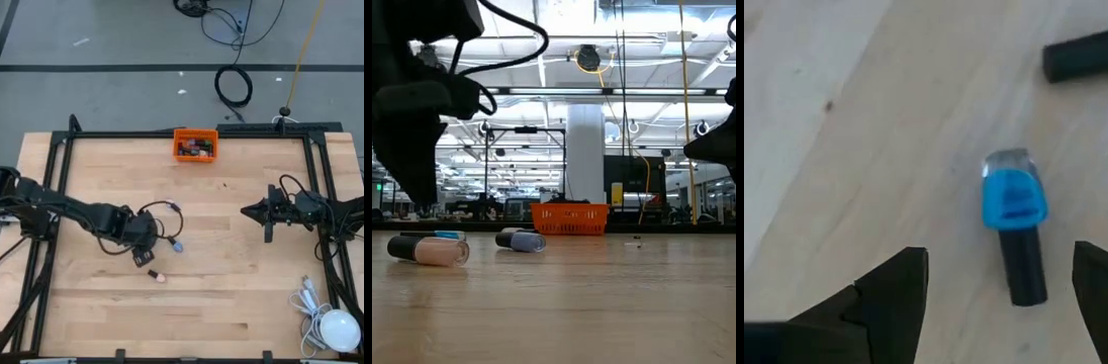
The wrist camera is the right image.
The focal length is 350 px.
left-right and up-down from the tool axis to the bright blue bottle seen at <1014, 214>: Right by 0.3 in, up by 0.0 in
gripper advance to level with the bright blue bottle seen at <1014, 214>: 1.2 in
